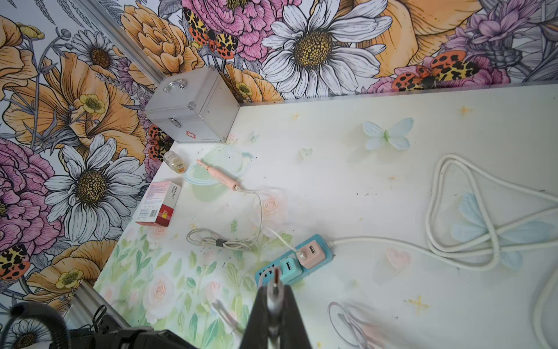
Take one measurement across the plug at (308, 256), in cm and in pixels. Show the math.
Actual size ≈ 4.3 cm
Edge pixels: (299, 262), (321, 248)
Size in the image = √((321 − 299)² + (262 − 248)²) = 26 px
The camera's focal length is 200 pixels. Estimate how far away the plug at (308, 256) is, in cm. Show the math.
Depth = focal length × actual size / size in the image = 200 × 4.3 / 26 = 33.1 cm
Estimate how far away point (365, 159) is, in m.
0.447
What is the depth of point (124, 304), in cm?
54.5
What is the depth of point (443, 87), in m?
0.463
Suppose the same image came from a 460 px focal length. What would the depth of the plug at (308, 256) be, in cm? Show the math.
Depth = focal length × actual size / size in the image = 460 × 4.3 / 26 = 76.1 cm
